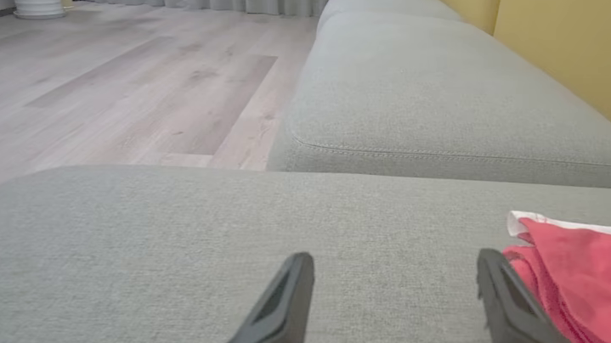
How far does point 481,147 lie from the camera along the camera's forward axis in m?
0.528

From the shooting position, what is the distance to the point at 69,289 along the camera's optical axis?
260 millimetres

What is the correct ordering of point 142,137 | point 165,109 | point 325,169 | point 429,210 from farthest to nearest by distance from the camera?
point 165,109 → point 142,137 → point 325,169 → point 429,210

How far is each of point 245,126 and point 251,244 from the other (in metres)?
1.237

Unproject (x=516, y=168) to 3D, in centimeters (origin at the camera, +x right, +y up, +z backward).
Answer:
(27.6, 0.7, -51.4)

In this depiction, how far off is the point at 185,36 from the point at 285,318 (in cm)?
288.5

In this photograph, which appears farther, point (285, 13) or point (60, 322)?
point (285, 13)

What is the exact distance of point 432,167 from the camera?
0.526 metres

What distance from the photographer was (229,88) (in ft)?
6.112

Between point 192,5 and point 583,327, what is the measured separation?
3.937m

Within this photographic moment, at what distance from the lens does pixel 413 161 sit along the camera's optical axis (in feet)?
1.737

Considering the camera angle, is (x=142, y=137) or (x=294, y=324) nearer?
(x=294, y=324)

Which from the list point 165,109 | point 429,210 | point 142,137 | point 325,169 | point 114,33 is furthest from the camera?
point 114,33

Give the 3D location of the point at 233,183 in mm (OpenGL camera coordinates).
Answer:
(-62, -12, -389)

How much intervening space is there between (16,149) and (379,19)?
3.564ft

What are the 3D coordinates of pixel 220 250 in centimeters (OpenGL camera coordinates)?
(-5.4, -5.2, -28.2)

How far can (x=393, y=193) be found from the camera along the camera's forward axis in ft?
1.176

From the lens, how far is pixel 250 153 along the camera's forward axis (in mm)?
1315

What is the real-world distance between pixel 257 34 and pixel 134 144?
1.740 metres

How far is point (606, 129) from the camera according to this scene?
584 millimetres

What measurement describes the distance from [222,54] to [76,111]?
37.57 inches

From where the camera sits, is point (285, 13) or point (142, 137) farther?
point (285, 13)

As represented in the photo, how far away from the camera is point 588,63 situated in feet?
2.587
